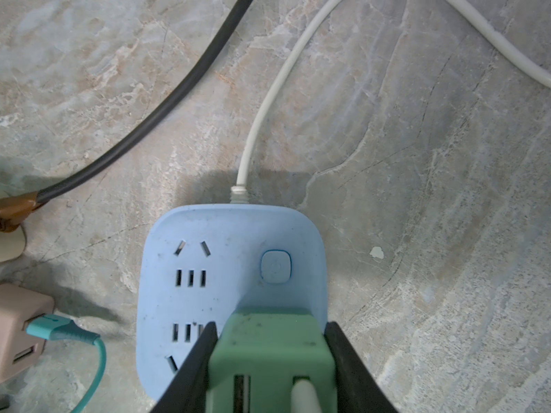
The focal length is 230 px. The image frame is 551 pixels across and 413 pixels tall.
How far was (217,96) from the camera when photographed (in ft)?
0.519

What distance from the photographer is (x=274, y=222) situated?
118 mm

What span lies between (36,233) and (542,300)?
333 mm

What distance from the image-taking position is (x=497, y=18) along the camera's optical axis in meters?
0.166

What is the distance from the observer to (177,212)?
12.3 cm

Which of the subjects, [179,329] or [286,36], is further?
[286,36]

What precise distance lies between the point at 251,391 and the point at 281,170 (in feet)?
0.373

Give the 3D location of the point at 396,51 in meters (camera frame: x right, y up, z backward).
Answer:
(0.083, 0.101, -0.163)

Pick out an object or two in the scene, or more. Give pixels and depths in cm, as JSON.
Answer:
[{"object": "green adapter", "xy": [270, 357], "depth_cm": 7.5}]

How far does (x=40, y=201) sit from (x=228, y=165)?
0.390 ft

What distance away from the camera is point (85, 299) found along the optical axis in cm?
14.8

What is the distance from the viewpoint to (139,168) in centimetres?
15.4

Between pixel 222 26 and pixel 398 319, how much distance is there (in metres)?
0.212

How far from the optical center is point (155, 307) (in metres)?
0.119

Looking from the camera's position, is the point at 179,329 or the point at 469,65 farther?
the point at 469,65

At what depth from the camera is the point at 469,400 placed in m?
0.150

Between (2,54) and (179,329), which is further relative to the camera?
(2,54)

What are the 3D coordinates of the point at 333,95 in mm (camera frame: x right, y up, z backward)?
(40, 71, -160)
